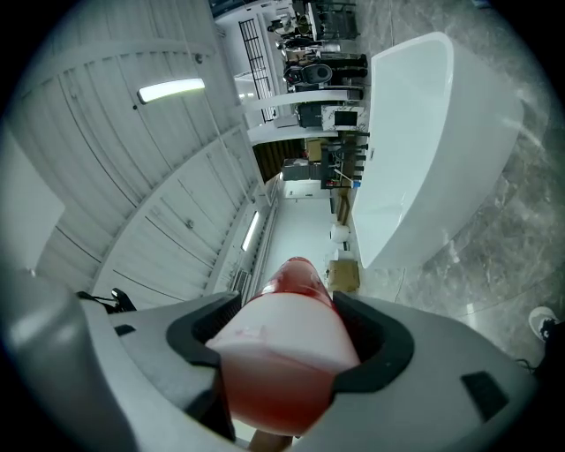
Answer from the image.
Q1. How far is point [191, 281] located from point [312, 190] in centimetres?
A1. 533 centimeters.

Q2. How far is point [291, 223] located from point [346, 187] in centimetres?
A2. 227 centimeters.

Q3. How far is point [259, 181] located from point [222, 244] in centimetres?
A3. 220 centimeters.

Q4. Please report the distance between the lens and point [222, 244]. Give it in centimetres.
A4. 267 centimeters.

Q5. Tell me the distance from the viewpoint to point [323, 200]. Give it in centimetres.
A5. 518 centimeters.

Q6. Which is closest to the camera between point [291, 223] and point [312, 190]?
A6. Point [291, 223].

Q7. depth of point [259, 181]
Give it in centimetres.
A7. 388 centimeters.

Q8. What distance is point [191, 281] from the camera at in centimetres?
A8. 185 centimeters.

